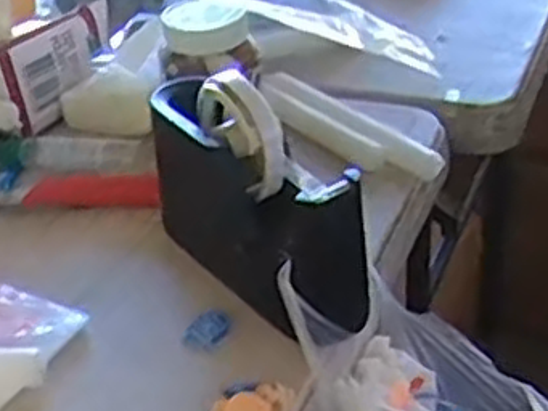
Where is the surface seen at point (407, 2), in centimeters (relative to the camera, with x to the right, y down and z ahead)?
(14.1, -21.5, 101.9)

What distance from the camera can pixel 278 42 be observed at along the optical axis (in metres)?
0.80

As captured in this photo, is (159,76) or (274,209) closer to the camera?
(274,209)

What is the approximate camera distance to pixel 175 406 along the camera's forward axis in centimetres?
54.8

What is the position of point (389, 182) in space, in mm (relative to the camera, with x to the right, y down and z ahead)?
(86, -17, 714)

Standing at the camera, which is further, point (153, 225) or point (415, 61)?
point (415, 61)

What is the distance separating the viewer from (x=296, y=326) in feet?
1.87

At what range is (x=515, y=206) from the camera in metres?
1.43

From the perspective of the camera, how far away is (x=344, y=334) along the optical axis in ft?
1.86

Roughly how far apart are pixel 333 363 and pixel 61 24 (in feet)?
1.39

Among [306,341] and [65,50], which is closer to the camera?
[306,341]

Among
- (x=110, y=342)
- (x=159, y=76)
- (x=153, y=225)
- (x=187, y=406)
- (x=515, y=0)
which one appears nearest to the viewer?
(x=187, y=406)

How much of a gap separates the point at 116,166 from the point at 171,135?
0.442 ft

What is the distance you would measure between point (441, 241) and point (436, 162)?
1.419ft

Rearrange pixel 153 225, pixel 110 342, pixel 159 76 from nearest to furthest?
1. pixel 110 342
2. pixel 153 225
3. pixel 159 76

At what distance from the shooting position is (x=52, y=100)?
0.82 metres

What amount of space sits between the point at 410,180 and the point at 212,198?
6.69 inches

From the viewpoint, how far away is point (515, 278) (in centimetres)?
150.6

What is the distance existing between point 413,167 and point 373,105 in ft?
0.34

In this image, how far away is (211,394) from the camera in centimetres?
54.8

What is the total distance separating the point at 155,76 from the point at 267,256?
233 millimetres

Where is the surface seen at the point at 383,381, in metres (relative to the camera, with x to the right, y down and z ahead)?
(0.069, 0.111, 0.603)

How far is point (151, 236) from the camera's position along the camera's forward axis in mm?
678
